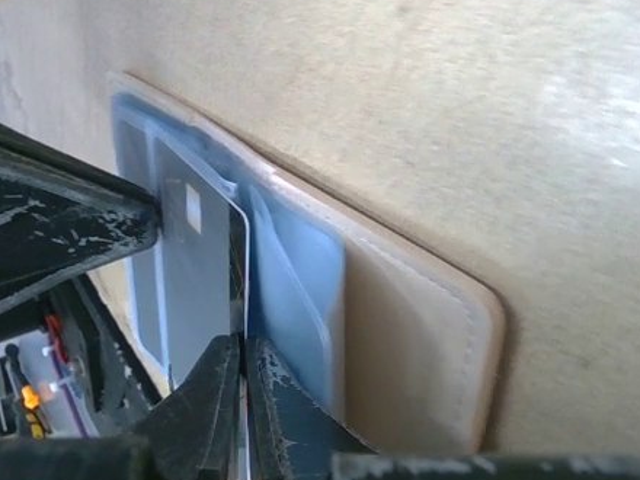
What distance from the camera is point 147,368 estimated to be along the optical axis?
29.1 centimetres

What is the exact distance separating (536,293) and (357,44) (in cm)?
4.9

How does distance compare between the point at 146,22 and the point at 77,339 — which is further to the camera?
the point at 77,339

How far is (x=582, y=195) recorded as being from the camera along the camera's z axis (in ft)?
0.266

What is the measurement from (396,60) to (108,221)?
0.327ft

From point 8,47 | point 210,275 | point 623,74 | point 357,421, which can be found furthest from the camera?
point 8,47

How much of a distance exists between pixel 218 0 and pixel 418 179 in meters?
0.068

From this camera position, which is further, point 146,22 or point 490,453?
point 146,22

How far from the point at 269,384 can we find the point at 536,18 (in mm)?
67

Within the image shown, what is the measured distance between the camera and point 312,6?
0.113 m

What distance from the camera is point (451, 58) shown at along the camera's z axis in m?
0.091

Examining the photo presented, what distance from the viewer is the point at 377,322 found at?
12.1 cm

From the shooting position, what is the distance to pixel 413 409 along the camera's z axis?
0.119 meters

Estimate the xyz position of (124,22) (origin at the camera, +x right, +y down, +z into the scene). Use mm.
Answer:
(-60, -67, 189)

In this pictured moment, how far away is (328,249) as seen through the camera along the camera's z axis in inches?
4.91

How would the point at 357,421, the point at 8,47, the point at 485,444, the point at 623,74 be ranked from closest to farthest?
1. the point at 623,74
2. the point at 485,444
3. the point at 357,421
4. the point at 8,47

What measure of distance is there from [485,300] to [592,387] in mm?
19

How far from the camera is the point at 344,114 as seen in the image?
0.376 feet

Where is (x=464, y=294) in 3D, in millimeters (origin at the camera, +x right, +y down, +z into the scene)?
(22, 8, 100)

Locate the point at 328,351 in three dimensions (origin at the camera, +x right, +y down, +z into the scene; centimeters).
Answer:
(0.1, 2.3, 13.0)

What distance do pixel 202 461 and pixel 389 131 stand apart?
0.198 ft

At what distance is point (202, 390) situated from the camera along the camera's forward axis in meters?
0.101

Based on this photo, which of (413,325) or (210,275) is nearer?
(413,325)
